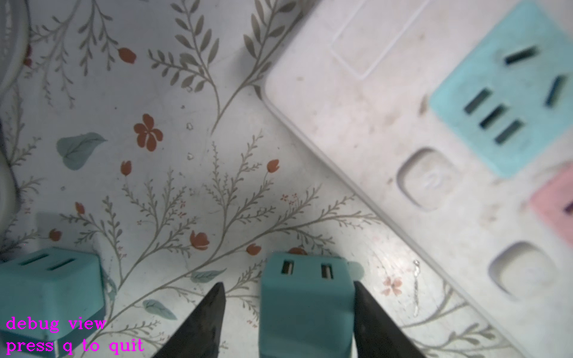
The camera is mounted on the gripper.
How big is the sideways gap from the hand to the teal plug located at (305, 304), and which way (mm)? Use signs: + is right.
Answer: +8
